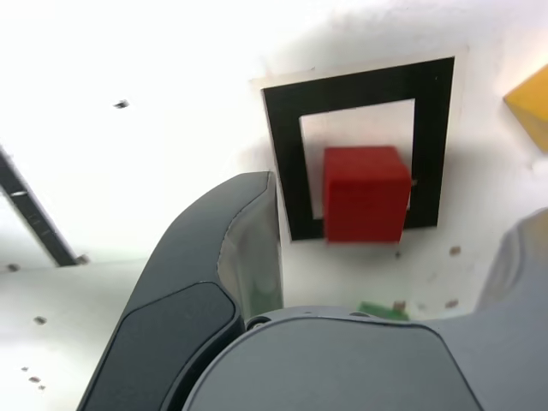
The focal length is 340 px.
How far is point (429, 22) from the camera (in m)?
0.16
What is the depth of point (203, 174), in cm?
21.0
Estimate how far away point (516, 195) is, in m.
0.20
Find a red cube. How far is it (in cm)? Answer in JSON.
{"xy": [366, 179], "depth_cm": 16.1}
